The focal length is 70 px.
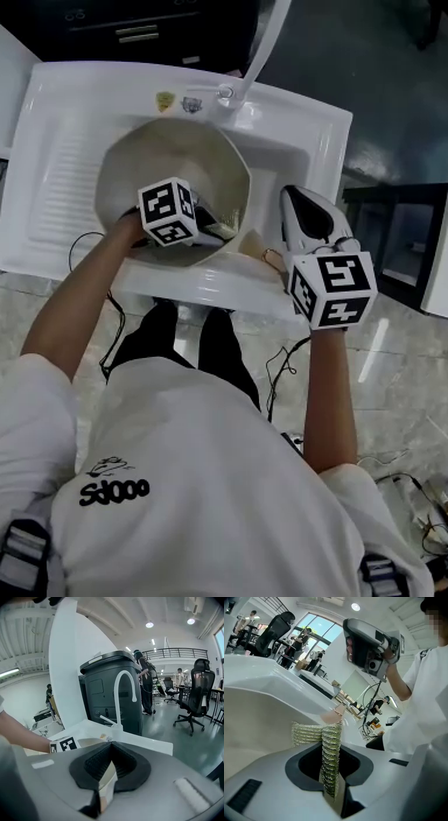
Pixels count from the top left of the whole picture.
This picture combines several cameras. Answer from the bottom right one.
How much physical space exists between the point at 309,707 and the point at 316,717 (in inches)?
3.56

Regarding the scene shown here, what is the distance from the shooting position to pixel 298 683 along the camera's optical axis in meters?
0.19

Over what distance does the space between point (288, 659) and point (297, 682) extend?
1835 mm

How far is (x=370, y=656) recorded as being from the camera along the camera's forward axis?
0.15 metres

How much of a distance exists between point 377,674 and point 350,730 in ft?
0.61

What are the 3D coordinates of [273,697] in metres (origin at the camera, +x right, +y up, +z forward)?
(-0.098, 0.018, 0.077)

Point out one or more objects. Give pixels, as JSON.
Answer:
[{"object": "metal mesh scrubber", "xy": [329, 758]}]

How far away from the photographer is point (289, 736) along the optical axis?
9.8cm

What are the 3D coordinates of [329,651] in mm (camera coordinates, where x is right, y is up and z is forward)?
(-297, 3444, 3195)

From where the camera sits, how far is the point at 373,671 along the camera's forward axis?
164mm

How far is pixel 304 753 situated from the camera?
6.5 centimetres

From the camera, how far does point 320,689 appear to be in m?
0.59

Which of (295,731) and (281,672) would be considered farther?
(281,672)

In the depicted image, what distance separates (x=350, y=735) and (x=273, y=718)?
199mm

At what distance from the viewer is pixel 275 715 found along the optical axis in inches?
3.10

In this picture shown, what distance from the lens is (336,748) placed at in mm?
84

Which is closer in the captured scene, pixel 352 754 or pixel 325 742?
pixel 352 754

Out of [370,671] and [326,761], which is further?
[370,671]
